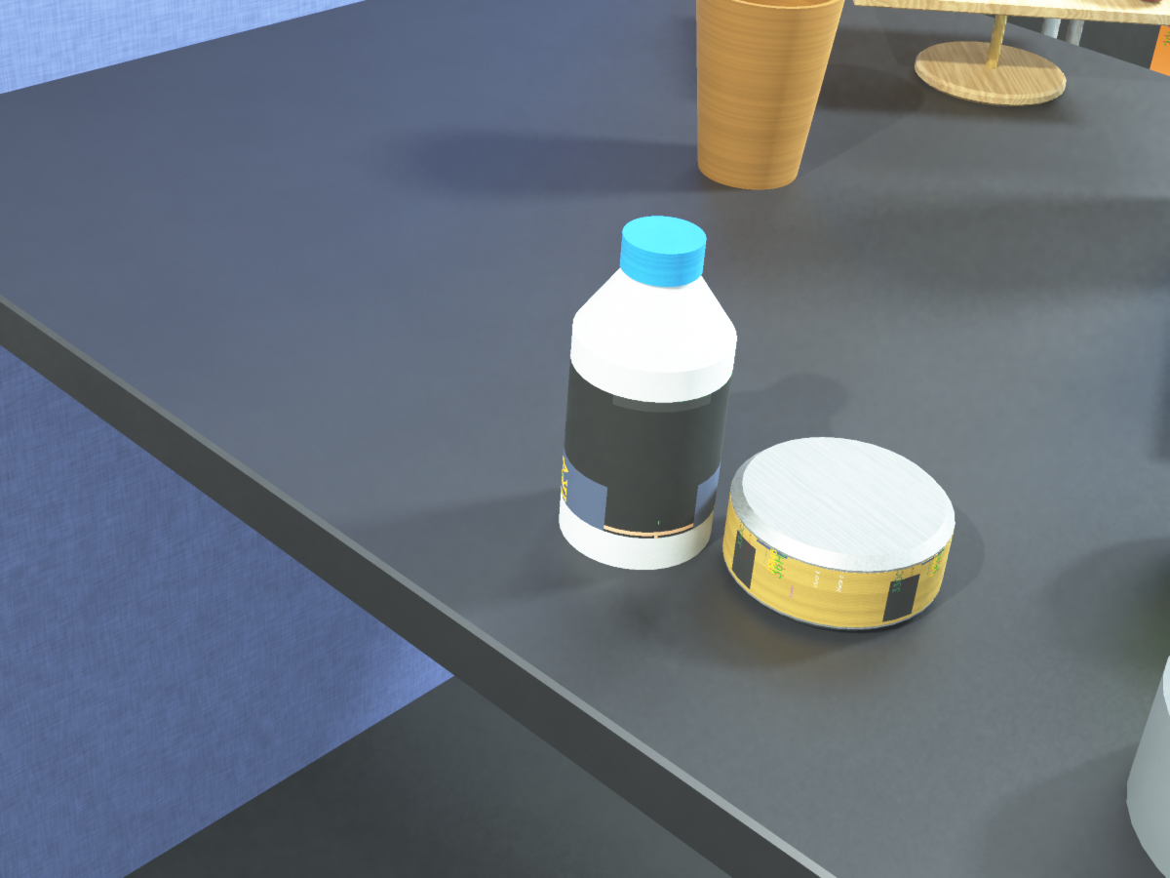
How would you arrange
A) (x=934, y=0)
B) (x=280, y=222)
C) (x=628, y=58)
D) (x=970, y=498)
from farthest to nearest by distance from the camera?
(x=628, y=58)
(x=934, y=0)
(x=280, y=222)
(x=970, y=498)

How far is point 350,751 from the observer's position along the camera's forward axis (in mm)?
1505

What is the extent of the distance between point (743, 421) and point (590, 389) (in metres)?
0.143

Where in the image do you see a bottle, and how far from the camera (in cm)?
(646, 404), 60.9 cm

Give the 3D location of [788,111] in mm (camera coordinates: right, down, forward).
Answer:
(110, -177, 919)

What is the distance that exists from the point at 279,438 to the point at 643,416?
0.584ft

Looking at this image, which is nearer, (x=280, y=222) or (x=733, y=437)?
(x=733, y=437)

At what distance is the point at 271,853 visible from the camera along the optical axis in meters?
1.401

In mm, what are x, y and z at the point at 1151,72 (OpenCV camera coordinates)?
(383, -248, 1146)

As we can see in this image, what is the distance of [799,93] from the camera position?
35.98 inches

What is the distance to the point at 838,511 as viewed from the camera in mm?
630

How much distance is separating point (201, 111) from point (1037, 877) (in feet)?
2.194

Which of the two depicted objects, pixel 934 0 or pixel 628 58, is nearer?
pixel 934 0

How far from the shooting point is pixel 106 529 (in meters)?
1.195

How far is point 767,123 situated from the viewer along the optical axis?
0.920 meters

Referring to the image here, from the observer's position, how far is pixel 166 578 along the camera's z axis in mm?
1260

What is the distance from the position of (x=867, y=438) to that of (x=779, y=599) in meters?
0.139

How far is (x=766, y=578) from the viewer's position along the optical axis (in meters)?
0.624
